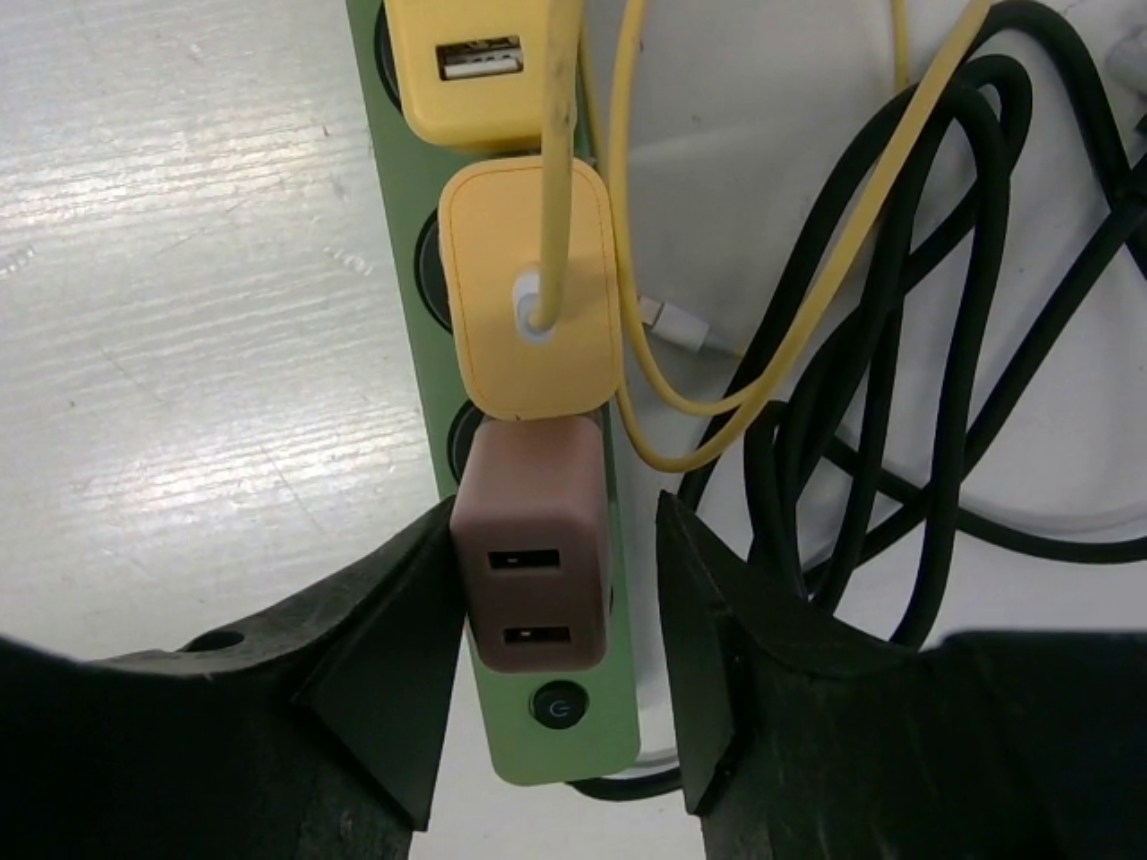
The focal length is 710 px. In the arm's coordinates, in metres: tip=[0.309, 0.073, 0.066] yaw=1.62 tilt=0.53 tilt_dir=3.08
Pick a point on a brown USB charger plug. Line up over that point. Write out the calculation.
Brown USB charger plug: pixel (531, 509)
Spot straight below the gripper: (563, 514)
Offset right in the image ≈ -0.005 m
Offset up in the image ≈ 0.014 m
Image right, in the arm's axes = (cos(yaw), sin(yaw)) = (cos(1.62), sin(1.62)) = (-0.049, 0.999)
Image up, in the arm's axes = (-sin(yaw), cos(yaw)) = (-0.999, -0.049)
Move = offset right * image right + offset up * image up = -0.005 * (-0.049, 0.999) + 0.014 * (-0.999, -0.049) = (-0.014, -0.006) m
Goal = tip + move = (0.309, 0.073) + (-0.014, -0.006) = (0.295, 0.067) m
Length of the move = sqrt((-0.014)^2 + (-0.006)^2) = 0.015 m
Already lined up (within 0.02 m)? 0.015 < 0.02, so yes
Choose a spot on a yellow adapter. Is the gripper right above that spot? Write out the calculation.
Yellow adapter: pixel (524, 375)
Spot straight below the gripper: (563, 514)
Offset right in the image ≈ -0.006 m
Offset up in the image ≈ 0.034 m
Image right, in the arm's axes = (cos(yaw), sin(yaw)) = (cos(1.62), sin(1.62)) = (-0.049, 0.999)
Image up, in the arm's axes = (-sin(yaw), cos(yaw)) = (-0.999, -0.049)
Move = offset right * image right + offset up * image up = -0.006 * (-0.049, 0.999) + 0.034 * (-0.999, -0.049) = (-0.034, -0.008) m
Goal = tip + move = (0.309, 0.073) + (-0.034, -0.008) = (0.275, 0.065) m
Length of the move = sqrt((-0.034)^2 + (-0.008)^2) = 0.035 m
Lined up (within 0.02 m)? 0.035 >= 0.02, so no
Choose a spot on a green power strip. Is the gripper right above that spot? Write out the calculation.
Green power strip: pixel (531, 753)
Spot straight below the gripper: (563, 514)
Offset right in the image ≈ -0.010 m
Offset up in the image ≈ -0.095 m
Image right, in the arm's axes = (cos(yaw), sin(yaw)) = (cos(1.62), sin(1.62)) = (-0.049, 0.999)
Image up, in the arm's axes = (-sin(yaw), cos(yaw)) = (-0.999, -0.049)
Move = offset right * image right + offset up * image up = -0.010 * (-0.049, 0.999) + (-0.095) * (-0.999, -0.049) = (0.095, -0.005) m
Goal = tip + move = (0.309, 0.073) + (0.095, -0.005) = (0.404, 0.068) m
Length of the move = sqrt(0.095^2 + (-0.005)^2) = 0.095 m
Lined up (within 0.02 m)? 0.095 >= 0.02, so no
